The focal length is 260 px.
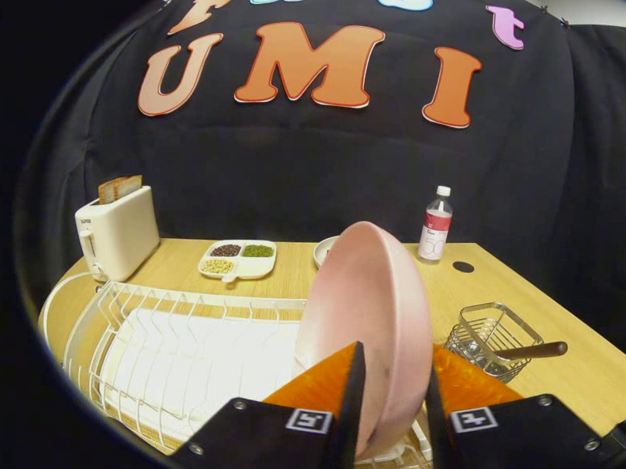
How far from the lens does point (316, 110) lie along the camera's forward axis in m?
0.554

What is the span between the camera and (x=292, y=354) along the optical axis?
0.916 feet

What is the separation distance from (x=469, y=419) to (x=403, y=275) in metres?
0.078

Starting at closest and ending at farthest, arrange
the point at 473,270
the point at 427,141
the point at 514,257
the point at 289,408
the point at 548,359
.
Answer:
1. the point at 289,408
2. the point at 548,359
3. the point at 473,270
4. the point at 427,141
5. the point at 514,257

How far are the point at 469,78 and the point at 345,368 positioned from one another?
789mm

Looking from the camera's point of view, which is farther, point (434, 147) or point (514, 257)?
point (514, 257)

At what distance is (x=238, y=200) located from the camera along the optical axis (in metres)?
0.643

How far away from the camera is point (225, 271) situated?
464 millimetres

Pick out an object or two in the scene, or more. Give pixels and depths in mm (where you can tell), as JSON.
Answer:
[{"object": "spoon", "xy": [532, 352], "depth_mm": 120}, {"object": "basket", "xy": [494, 338]}, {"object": "dish rack", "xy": [176, 340]}, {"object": "plate", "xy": [369, 315]}]

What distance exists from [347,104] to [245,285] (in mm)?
500

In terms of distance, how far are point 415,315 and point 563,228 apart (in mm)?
934

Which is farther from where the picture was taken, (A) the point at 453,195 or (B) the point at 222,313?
(A) the point at 453,195

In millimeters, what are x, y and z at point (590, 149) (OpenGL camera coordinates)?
(874, 353, -428)

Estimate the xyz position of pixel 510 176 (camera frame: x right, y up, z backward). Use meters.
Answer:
(0.570, 0.210, -0.589)

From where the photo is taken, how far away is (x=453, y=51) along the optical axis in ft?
1.495

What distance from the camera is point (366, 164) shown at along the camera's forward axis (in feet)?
1.983

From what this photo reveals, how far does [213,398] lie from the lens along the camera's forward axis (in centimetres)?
20.5

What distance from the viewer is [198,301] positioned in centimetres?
30.0
